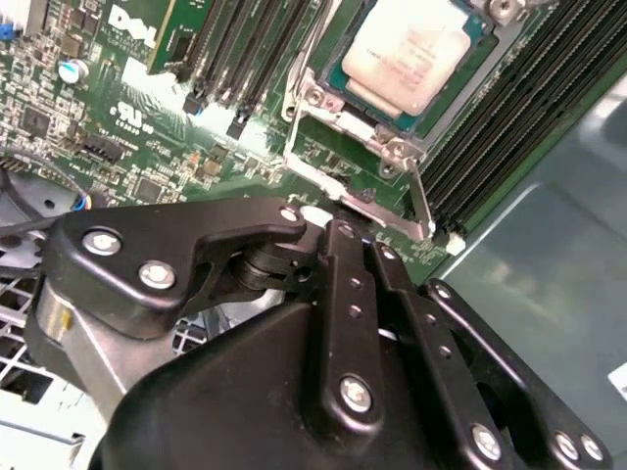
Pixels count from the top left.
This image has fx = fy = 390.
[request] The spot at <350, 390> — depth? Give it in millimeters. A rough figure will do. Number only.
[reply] 62
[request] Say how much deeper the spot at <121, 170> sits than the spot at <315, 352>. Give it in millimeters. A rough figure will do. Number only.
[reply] 127
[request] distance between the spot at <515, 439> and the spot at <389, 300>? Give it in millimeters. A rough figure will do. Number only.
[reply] 42
